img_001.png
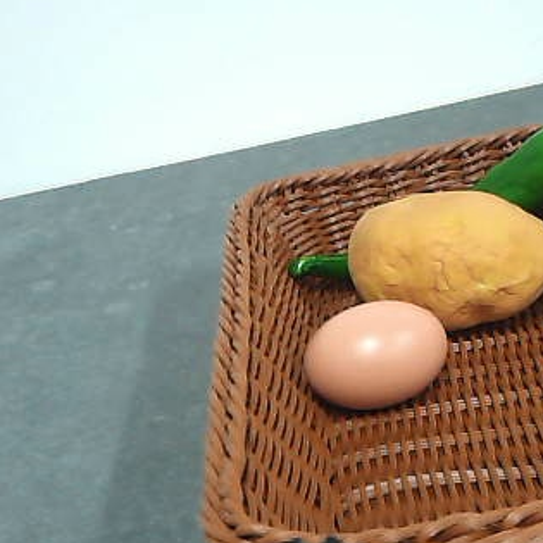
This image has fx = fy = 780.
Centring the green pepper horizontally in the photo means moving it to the left.
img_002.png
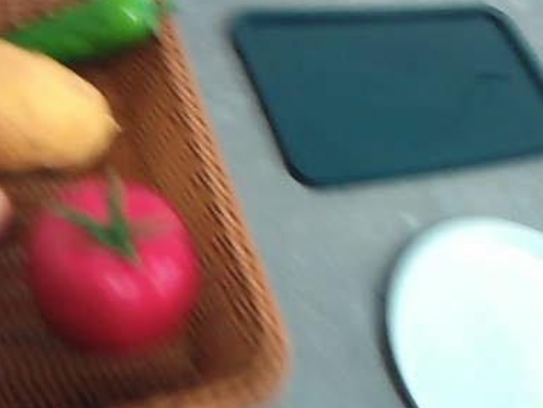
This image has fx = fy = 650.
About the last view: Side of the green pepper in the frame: left.
